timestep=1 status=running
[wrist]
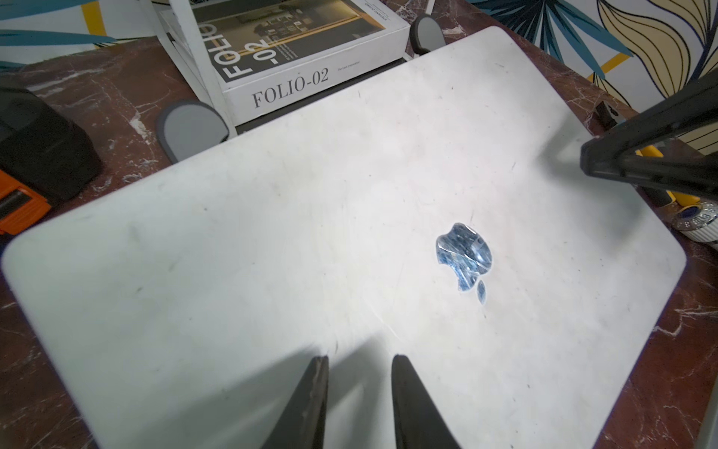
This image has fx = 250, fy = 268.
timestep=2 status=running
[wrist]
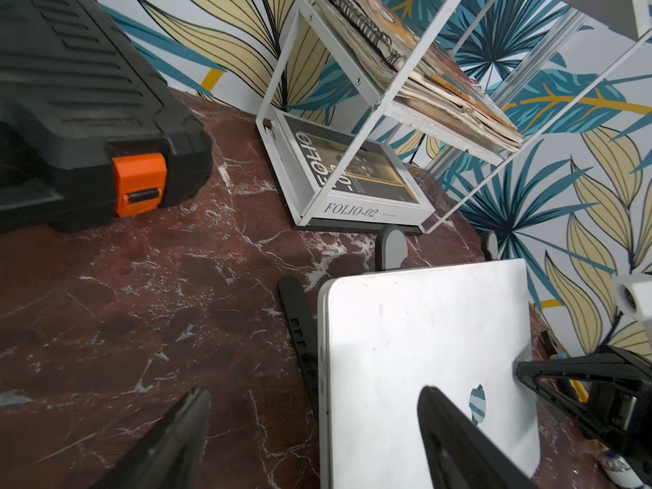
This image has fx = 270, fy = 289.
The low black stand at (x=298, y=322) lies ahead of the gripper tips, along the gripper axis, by 146 millimetres.
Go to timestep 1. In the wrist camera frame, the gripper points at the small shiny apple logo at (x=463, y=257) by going up.
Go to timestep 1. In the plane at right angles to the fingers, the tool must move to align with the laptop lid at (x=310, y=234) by 22 millimetres to the left and 32 millimetres up.
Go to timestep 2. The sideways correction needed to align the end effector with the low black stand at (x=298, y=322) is 13 millimetres to the left.
